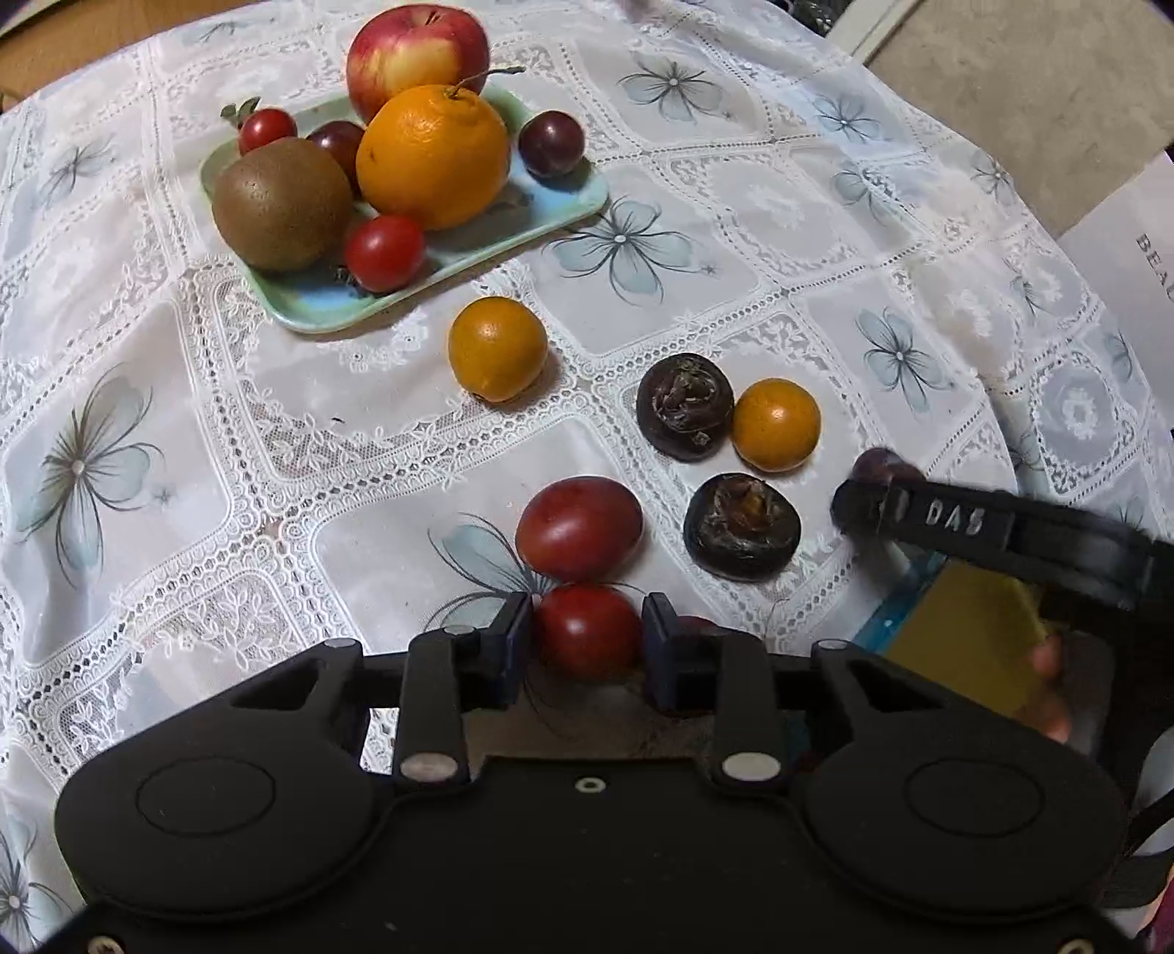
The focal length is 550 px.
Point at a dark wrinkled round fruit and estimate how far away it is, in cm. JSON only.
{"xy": [743, 531], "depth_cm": 18.7}
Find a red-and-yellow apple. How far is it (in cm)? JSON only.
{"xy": [413, 44], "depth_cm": 18.1}
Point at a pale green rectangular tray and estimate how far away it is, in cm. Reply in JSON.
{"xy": [312, 303], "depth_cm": 19.2}
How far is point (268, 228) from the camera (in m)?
0.163
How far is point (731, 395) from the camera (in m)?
0.213
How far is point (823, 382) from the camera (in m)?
0.256
